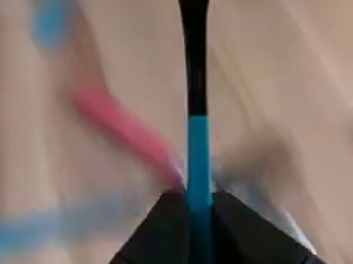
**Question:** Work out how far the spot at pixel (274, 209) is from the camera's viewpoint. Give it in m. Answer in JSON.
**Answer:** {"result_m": 0.266}

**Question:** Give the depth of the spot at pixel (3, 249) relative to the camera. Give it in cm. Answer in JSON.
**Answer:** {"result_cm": 26.3}

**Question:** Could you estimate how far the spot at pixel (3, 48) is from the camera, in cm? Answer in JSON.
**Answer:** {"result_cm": 35.9}

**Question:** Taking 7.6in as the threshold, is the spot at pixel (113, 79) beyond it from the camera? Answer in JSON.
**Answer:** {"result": true}

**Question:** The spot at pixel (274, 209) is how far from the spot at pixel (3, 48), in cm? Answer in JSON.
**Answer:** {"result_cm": 22.3}

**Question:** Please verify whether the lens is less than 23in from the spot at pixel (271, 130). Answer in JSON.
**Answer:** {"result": true}

